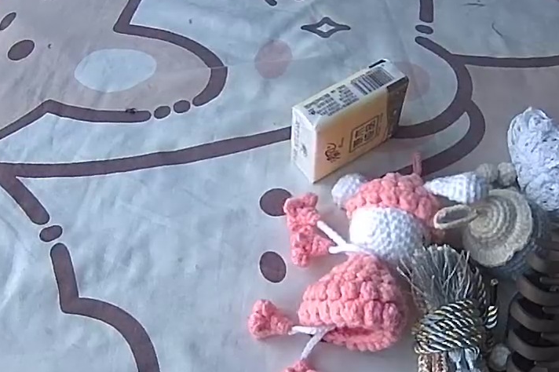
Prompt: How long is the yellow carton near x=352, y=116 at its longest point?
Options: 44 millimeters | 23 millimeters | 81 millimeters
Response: 81 millimeters

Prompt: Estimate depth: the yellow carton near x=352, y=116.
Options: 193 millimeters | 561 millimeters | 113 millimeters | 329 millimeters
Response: 329 millimeters

